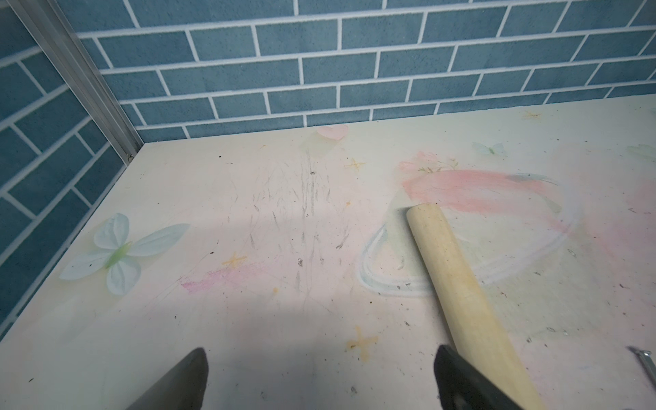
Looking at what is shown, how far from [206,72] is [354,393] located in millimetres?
393

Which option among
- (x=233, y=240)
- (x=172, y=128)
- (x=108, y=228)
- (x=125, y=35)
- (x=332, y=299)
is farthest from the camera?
(x=172, y=128)

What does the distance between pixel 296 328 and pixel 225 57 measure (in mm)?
338

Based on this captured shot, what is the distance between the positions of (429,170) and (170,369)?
0.33 metres

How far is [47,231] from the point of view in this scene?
27.7cm

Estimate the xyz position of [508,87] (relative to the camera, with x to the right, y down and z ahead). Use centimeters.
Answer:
(34.0, -22.4, 41.6)

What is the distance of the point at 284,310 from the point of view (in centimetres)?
18.8

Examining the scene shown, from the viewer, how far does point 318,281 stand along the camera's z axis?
0.668 feet

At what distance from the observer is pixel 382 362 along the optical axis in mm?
162

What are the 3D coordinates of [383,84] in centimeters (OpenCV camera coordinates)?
(10.2, -20.6, 37.5)

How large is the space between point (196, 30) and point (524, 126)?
0.49 metres

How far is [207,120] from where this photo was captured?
369mm

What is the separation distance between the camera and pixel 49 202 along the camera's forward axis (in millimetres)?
285

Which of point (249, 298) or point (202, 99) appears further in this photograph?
point (202, 99)

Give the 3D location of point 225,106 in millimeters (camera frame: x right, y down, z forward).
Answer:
(-149, -165, 358)

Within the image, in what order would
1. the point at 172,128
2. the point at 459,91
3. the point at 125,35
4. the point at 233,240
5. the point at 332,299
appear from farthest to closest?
the point at 459,91
the point at 172,128
the point at 125,35
the point at 233,240
the point at 332,299

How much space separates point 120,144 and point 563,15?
71.3 cm

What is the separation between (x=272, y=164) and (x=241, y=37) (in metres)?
0.16

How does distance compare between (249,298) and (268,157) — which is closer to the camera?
(249,298)

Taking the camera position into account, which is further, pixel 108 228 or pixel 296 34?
pixel 296 34

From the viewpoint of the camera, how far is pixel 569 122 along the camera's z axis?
365 mm

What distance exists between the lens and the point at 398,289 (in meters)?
0.20

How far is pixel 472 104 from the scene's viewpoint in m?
0.42
